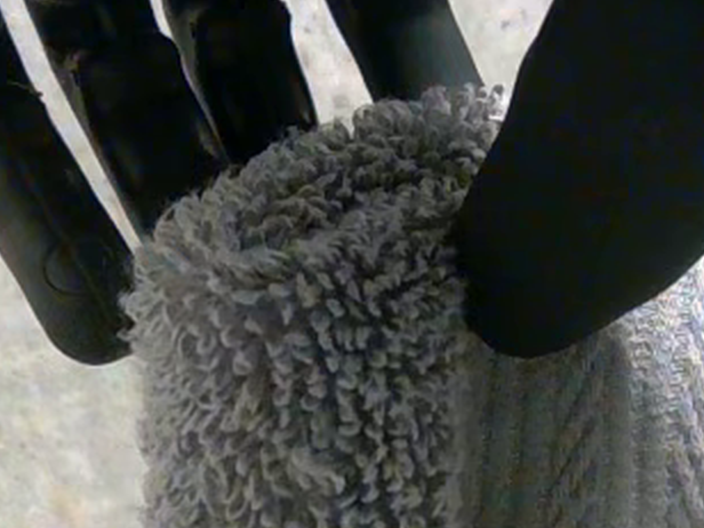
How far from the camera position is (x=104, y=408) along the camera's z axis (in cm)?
66.3

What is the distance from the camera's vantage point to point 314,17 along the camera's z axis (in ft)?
2.524

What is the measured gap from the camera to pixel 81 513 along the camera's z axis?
2.125ft

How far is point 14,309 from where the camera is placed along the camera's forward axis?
2.102 feet

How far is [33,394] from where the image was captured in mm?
641

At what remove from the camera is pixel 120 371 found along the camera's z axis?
2.192 feet
